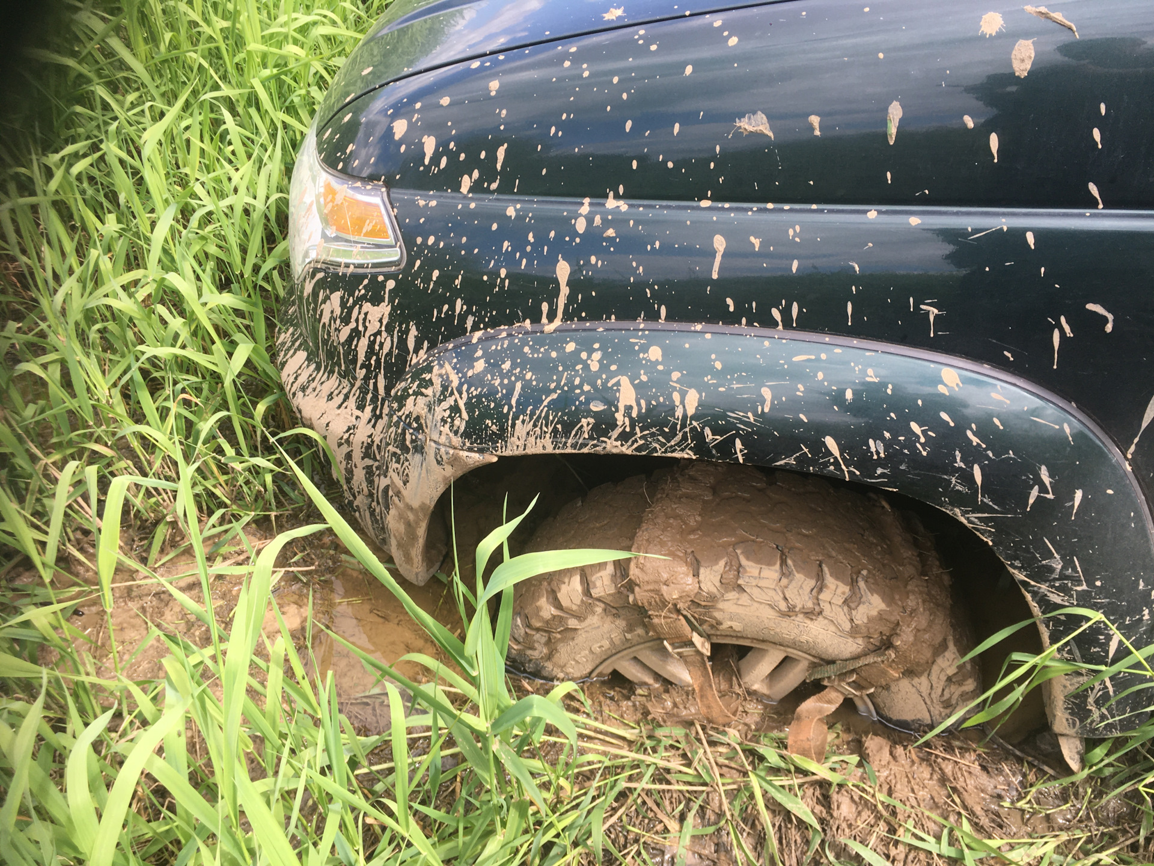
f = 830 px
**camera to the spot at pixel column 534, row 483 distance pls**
156.0 cm

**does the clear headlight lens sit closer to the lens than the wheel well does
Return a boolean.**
true

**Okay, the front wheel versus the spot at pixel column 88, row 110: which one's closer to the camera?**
the front wheel

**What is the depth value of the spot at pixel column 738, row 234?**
93.6 cm

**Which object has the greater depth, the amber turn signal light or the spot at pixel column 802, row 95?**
the amber turn signal light

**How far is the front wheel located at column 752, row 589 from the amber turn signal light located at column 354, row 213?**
73.6 cm

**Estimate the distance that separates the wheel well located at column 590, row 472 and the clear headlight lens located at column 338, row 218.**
61.1 cm

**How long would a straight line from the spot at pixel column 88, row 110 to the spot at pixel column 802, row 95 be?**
155.4 cm

